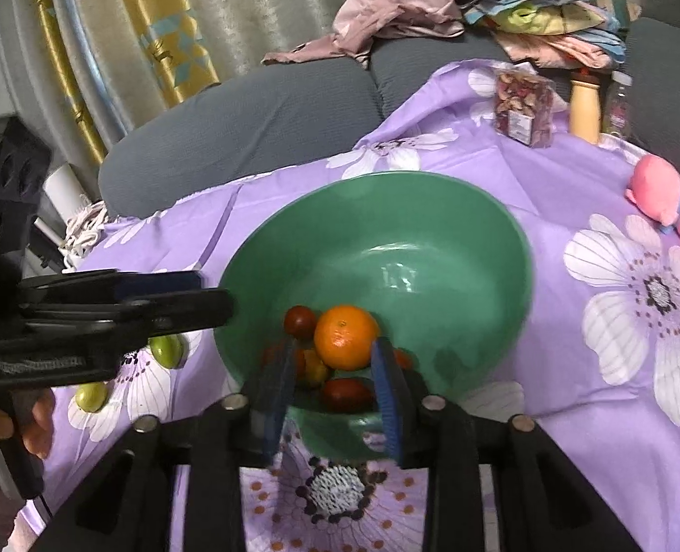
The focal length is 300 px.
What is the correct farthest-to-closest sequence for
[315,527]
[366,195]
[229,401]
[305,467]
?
[366,195]
[305,467]
[315,527]
[229,401]

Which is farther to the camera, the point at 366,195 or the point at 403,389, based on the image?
the point at 366,195

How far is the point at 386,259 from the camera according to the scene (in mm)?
270

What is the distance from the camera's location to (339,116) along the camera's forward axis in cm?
51.2

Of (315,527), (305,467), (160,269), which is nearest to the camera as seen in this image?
(315,527)

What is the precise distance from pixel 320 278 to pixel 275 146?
15.36 inches

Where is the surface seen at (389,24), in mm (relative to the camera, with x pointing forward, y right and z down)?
(411, 93, -467)

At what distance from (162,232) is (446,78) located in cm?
57.3

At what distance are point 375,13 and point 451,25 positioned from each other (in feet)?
0.460

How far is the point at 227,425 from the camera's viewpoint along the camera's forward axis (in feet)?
0.217

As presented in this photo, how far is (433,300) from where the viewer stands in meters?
0.231

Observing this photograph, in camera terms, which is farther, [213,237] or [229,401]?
[213,237]

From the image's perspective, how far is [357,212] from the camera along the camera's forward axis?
0.265 meters

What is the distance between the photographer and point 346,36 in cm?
43.9

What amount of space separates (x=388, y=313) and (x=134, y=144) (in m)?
0.751

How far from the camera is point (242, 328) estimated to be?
0.199 m

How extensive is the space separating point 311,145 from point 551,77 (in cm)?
51.5

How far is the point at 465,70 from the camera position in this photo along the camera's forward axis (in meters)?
0.399

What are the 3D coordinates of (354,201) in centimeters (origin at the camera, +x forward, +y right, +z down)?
(25.9, 1.3, -6.6)

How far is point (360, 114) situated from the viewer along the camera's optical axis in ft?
1.673

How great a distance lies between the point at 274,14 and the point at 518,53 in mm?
747

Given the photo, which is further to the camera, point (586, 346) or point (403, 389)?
point (586, 346)

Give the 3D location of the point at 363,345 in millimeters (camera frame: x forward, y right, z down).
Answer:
(190, 15, 45)
